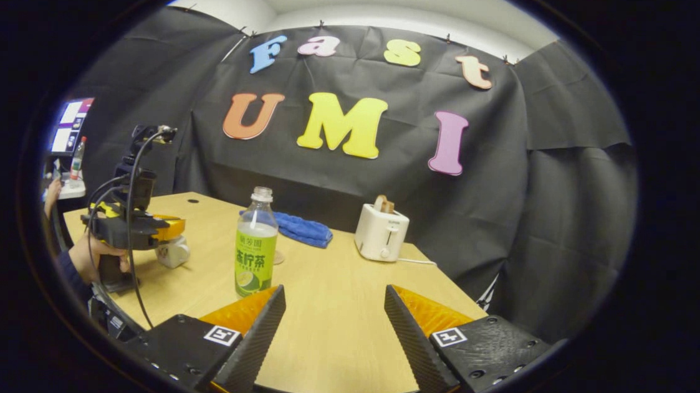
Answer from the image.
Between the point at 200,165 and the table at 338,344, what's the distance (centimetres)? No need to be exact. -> 116 centimetres.
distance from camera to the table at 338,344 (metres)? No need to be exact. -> 0.21 metres.
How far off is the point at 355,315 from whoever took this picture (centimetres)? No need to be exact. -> 30 centimetres.
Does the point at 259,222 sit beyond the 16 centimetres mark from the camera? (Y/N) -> Y.
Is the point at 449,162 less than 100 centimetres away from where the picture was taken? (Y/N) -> Y.
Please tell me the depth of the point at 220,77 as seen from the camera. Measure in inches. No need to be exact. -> 34 inches.
